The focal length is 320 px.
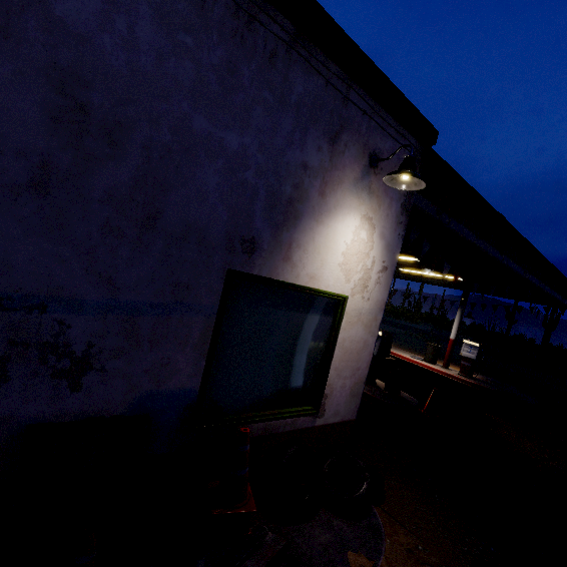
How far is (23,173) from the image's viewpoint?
2037 mm

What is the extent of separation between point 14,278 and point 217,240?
141cm

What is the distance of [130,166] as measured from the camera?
2.37 meters

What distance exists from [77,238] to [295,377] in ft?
8.60

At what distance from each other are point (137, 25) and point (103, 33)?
241 millimetres

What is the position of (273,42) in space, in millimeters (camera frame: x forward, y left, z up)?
(2875, 79, 2097)

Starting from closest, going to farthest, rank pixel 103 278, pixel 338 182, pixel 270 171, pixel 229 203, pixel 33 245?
pixel 33 245, pixel 103 278, pixel 229 203, pixel 270 171, pixel 338 182

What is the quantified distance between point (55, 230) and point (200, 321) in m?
1.25

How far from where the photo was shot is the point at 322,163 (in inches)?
135

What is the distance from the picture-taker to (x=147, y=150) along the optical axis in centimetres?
242

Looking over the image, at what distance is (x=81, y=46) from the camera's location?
210 centimetres

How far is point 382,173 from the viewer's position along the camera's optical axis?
13.3ft

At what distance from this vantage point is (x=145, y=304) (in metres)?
2.59

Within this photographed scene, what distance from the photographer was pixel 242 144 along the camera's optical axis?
286cm

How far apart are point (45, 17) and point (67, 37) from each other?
121 mm

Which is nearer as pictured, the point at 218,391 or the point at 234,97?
the point at 234,97

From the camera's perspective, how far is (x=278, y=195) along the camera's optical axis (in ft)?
10.4

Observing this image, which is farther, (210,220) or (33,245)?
(210,220)

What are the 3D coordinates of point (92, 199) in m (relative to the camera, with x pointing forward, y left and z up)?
(2.27, 1.31, 0.57)

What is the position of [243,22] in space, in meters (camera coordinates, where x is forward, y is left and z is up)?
(2.69, 0.32, 2.11)

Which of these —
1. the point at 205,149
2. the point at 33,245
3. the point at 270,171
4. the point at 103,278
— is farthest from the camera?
the point at 270,171

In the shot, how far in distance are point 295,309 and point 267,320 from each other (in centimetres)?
38

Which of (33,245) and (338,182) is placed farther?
(338,182)
